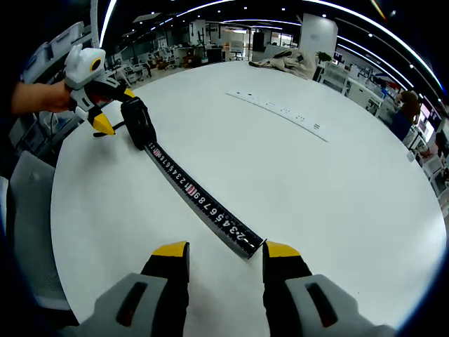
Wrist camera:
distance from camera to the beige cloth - 26.7in
